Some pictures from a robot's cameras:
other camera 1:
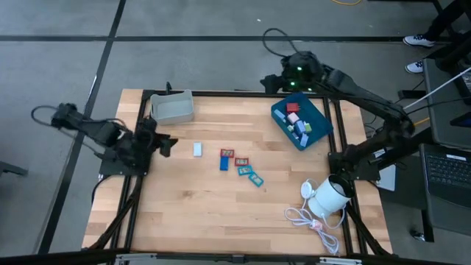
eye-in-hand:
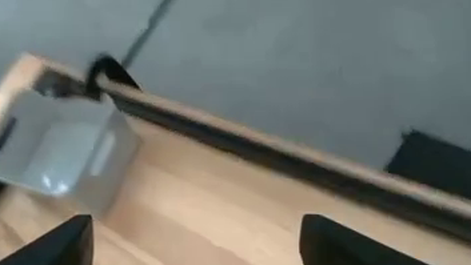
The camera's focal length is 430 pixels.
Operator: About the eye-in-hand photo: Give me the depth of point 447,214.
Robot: About 40 centimetres
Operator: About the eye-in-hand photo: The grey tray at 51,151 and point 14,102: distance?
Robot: About 9 centimetres
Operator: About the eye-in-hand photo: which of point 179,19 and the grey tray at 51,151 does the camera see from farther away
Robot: Point 179,19
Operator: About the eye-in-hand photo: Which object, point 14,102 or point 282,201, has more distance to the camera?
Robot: Point 14,102
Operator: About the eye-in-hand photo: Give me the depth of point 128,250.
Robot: About 48 centimetres
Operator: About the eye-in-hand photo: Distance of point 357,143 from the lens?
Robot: About 138 centimetres
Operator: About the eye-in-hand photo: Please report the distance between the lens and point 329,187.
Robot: About 45 centimetres
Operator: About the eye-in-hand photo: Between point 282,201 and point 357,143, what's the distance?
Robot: About 98 centimetres
